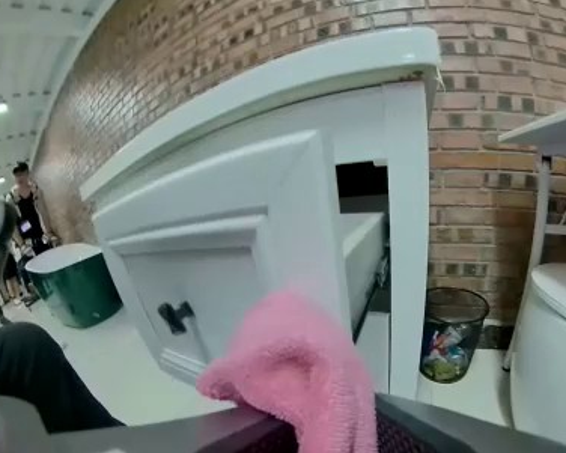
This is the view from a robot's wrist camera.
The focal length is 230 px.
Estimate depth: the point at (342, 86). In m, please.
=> ~0.269 meters
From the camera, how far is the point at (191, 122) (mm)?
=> ~375 millimeters
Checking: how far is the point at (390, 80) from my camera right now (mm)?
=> ~240 millimeters
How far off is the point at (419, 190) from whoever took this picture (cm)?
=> ~24.6 centimeters
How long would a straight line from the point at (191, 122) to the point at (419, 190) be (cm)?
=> ~35.7 centimeters
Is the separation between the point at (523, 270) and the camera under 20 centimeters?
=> Nope
